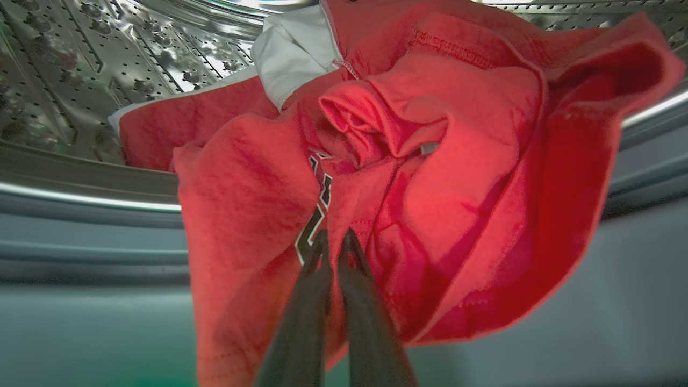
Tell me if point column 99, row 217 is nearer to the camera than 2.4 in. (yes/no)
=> no
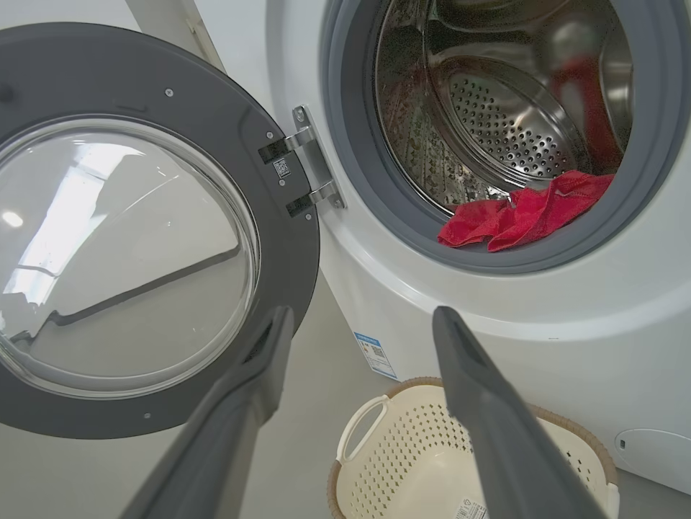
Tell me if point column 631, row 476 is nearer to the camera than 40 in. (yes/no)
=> yes
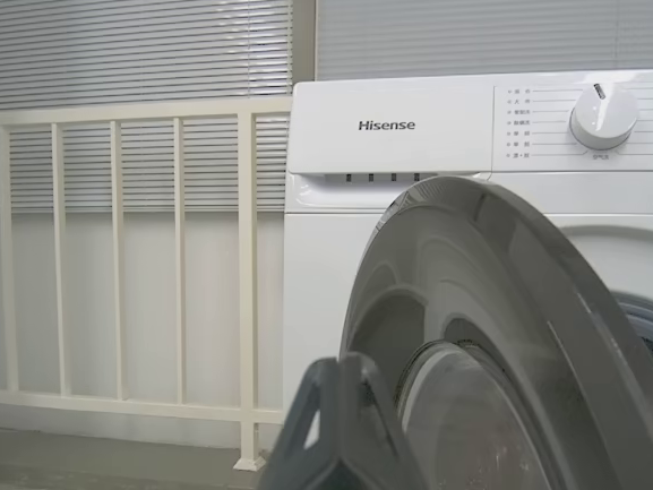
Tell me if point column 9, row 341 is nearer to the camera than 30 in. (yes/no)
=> no
